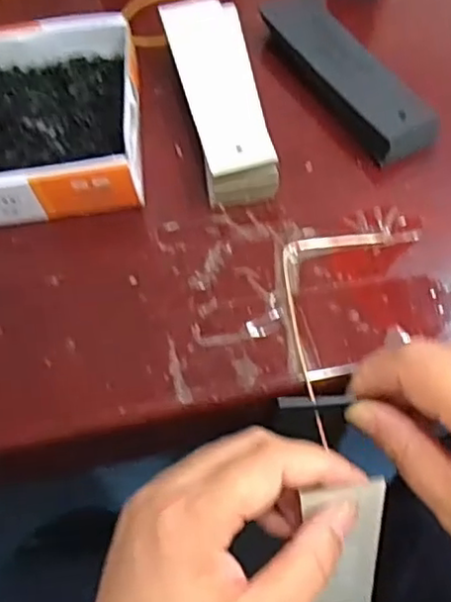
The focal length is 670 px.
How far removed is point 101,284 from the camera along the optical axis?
1.050ft

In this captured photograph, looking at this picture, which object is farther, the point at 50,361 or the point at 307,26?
the point at 307,26

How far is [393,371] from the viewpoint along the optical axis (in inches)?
9.85

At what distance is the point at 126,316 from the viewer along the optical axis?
310 millimetres

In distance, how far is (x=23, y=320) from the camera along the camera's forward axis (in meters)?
0.314

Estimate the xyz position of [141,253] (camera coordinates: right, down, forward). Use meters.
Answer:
(-0.040, -0.023, 0.327)

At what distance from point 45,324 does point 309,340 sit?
120 mm

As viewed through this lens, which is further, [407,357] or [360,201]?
[360,201]

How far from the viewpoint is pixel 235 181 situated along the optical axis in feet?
1.061

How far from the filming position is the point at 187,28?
37.4cm

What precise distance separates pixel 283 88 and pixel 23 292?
181mm

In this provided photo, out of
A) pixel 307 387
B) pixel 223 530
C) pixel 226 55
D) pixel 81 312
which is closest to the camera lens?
pixel 223 530

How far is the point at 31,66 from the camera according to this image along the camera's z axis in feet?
1.272

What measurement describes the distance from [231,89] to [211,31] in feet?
0.153

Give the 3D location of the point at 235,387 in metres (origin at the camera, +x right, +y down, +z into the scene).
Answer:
(0.004, 0.037, 0.287)

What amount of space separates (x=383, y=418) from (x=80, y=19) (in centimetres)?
27.3

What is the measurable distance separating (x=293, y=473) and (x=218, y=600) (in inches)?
1.90

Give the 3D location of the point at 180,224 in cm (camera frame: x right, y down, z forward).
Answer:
(-2.2, -3.8, 33.5)

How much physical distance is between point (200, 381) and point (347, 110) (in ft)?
0.538

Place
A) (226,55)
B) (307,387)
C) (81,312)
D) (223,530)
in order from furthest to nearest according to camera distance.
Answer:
(226,55)
(81,312)
(307,387)
(223,530)

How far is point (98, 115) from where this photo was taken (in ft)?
1.201

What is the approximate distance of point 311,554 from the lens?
0.235 m

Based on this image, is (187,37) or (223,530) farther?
(187,37)
